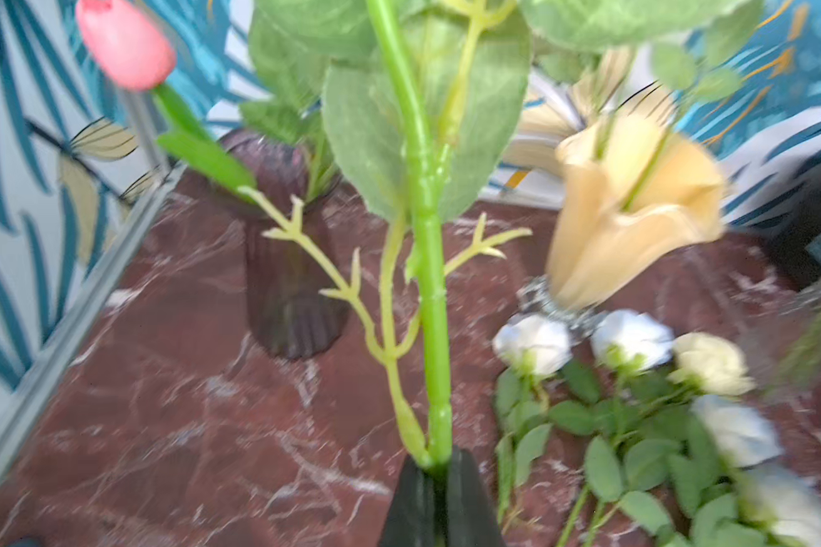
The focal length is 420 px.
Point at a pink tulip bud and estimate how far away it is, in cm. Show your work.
Position in the image: (131, 51)
Endpoints: (95, 60), (148, 18)
Size in the image = sqrt((148 - 95)**2 + (60 - 18)**2) = 68 px
Actual size ~ 3.4 cm
Distance = focal length * actual size / size in the image = 420 * 3.4 / 68 = 21.0 cm
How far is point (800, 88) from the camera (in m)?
0.555
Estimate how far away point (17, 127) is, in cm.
39.8
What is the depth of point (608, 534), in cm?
38.6
